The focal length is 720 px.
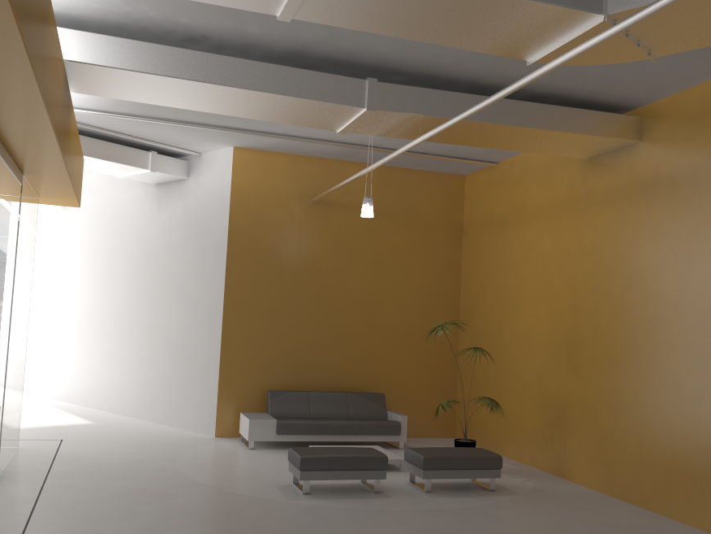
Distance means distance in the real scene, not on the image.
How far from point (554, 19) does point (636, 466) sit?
202 inches

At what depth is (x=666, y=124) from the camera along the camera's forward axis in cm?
798

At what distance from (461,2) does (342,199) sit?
684cm

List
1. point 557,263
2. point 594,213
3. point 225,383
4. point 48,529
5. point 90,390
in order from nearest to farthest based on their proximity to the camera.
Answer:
point 48,529, point 594,213, point 557,263, point 225,383, point 90,390

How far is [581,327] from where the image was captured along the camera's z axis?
9.14 m

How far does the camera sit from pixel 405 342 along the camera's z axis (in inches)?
472

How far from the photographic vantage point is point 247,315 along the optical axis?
11185 mm

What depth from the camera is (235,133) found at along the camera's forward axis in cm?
1047

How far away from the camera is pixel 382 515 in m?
6.95

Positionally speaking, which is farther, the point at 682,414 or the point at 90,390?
the point at 90,390

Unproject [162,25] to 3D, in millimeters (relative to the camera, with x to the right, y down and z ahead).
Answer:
(-1794, -2243, 6679)

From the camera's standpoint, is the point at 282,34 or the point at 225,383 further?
the point at 225,383

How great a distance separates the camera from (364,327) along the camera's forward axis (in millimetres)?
11785

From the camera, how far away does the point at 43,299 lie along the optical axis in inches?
595

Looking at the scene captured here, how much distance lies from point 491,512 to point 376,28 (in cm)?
483

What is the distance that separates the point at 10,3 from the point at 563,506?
695 centimetres

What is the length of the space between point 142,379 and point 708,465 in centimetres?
888

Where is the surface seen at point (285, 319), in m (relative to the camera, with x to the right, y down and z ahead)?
(-1.11, 0.82, 11.38)

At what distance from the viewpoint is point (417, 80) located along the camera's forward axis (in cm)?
786

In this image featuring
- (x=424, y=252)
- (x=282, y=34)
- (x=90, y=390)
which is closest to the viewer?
(x=282, y=34)

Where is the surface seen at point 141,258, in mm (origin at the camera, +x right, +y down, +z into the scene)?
(-3806, -159, 12731)

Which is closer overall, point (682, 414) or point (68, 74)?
point (68, 74)

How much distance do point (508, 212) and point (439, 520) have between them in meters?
5.50
